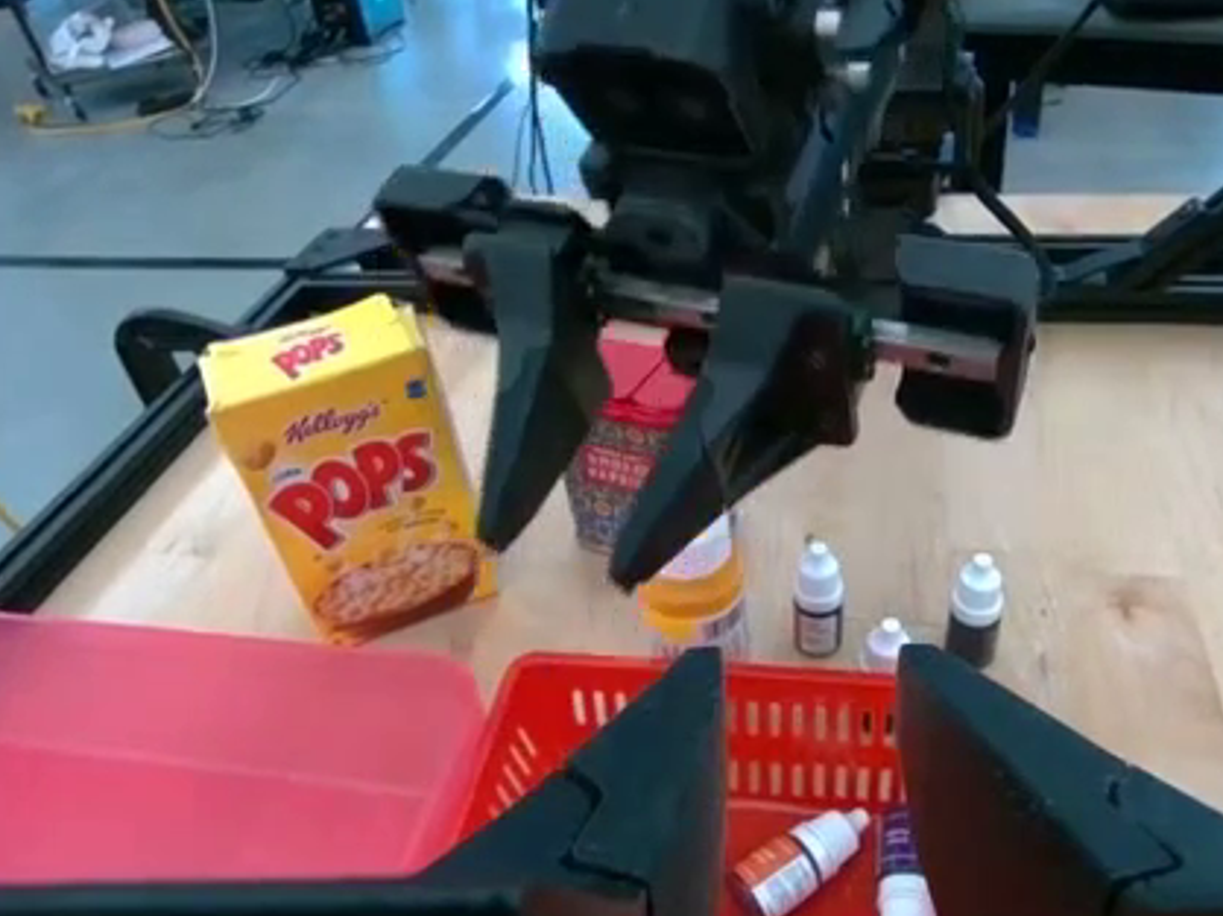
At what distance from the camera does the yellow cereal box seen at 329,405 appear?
Roughly 31.5 centimeters.

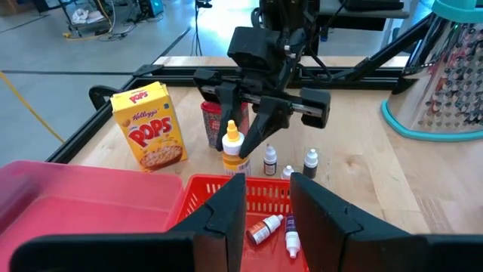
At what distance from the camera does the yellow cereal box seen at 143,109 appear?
Roughly 31.4 centimeters.

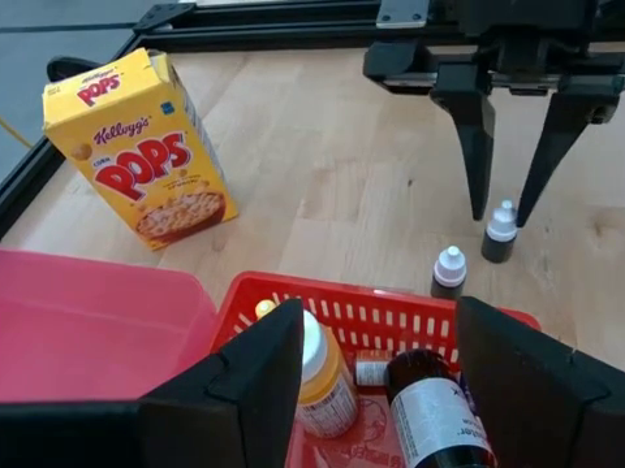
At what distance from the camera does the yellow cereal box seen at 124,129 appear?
Roughly 23.9 centimeters.

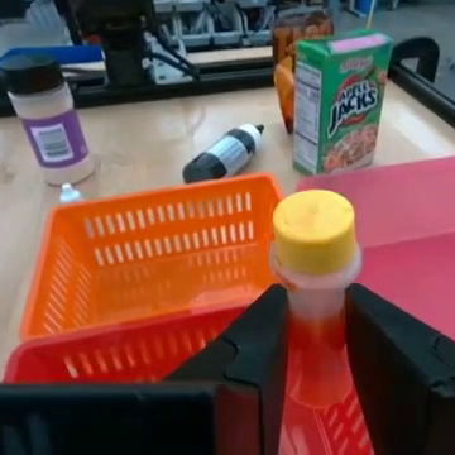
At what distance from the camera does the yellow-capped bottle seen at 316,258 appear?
Roughly 8.8 centimeters.

